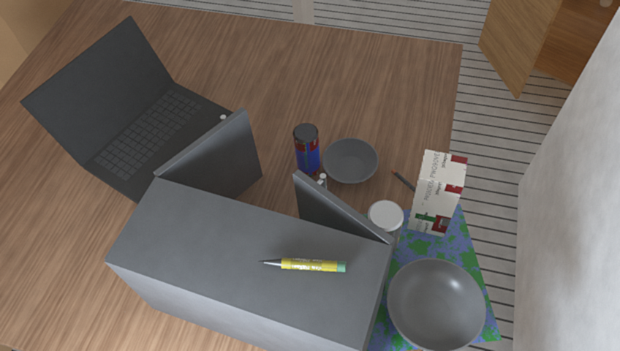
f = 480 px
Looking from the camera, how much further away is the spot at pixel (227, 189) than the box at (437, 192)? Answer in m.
About 0.154 m.
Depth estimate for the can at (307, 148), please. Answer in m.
About 0.989 m.
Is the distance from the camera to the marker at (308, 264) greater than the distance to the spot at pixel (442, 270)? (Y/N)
N.
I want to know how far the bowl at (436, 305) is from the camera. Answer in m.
About 0.901 m.
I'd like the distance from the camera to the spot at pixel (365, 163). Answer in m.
About 1.086 m.
